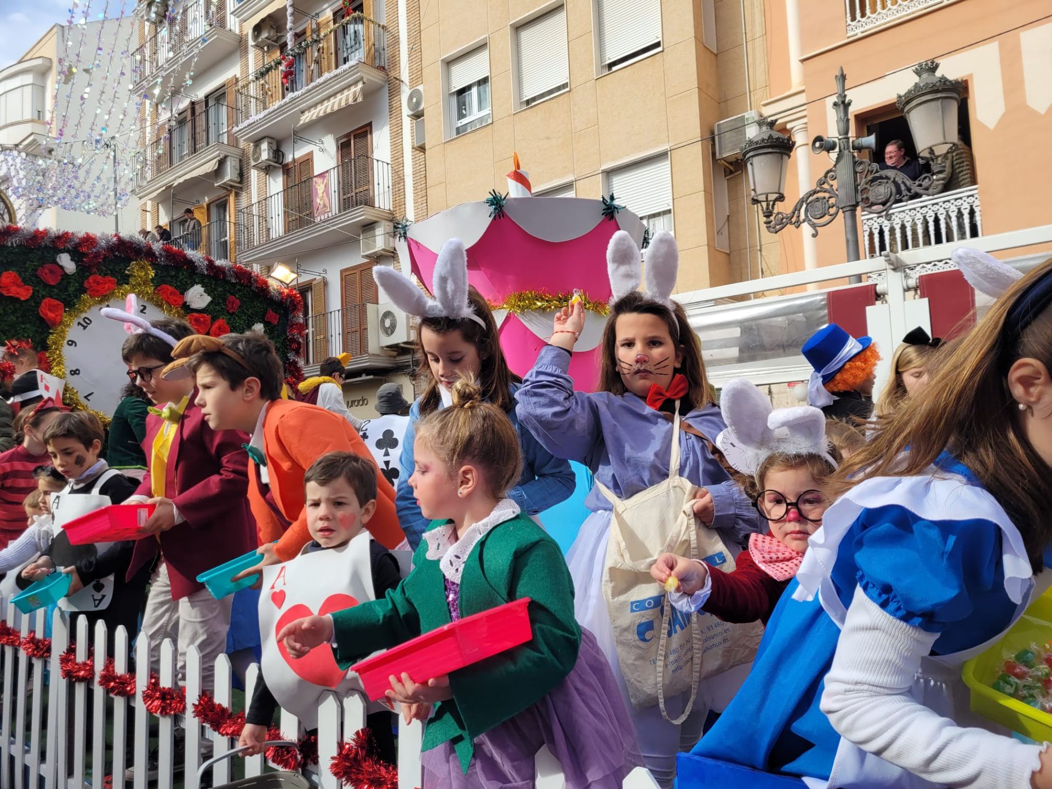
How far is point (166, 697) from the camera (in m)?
2.576
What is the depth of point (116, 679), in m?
2.832
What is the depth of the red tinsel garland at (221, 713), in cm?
236.9
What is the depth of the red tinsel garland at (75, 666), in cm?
305.5
